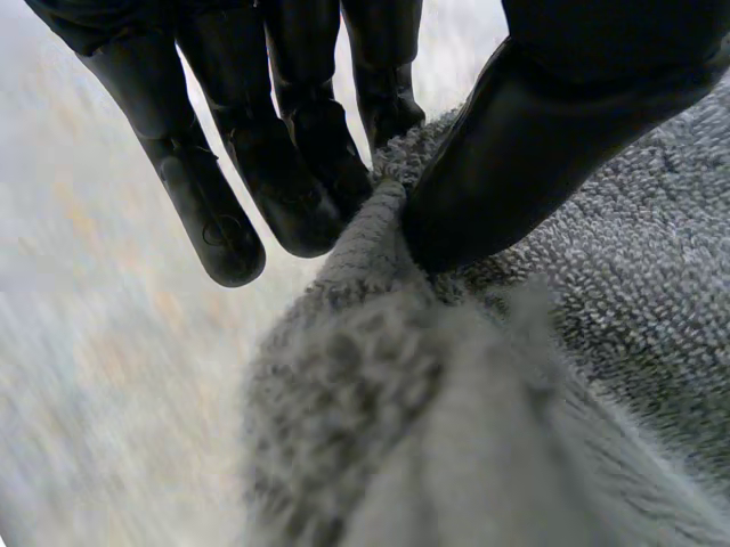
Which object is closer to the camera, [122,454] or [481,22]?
[122,454]

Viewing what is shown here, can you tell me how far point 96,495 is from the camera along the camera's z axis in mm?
531

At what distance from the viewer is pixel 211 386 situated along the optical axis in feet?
1.90

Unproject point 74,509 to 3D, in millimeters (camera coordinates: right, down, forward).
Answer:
(-344, 275, 524)

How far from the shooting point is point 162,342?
57.2 centimetres

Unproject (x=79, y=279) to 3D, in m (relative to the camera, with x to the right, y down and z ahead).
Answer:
(-0.360, 0.003, 0.558)

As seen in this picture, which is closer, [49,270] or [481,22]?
[49,270]

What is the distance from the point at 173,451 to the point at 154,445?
25 millimetres

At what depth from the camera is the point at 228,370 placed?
58.8 cm

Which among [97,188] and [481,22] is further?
[481,22]

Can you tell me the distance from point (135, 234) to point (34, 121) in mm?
191

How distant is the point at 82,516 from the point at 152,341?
0.22 meters

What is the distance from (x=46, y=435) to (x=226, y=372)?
21.5 centimetres

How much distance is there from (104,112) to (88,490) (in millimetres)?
480

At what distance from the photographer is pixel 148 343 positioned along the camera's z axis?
1.864ft

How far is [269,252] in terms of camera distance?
621 mm

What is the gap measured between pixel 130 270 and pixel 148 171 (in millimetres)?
136

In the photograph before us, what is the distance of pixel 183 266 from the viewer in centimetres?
59.1

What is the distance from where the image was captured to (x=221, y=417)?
1.895 ft

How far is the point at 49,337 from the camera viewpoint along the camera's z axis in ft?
1.77

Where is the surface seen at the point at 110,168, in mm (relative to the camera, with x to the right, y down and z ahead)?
(-337, -144, 584)
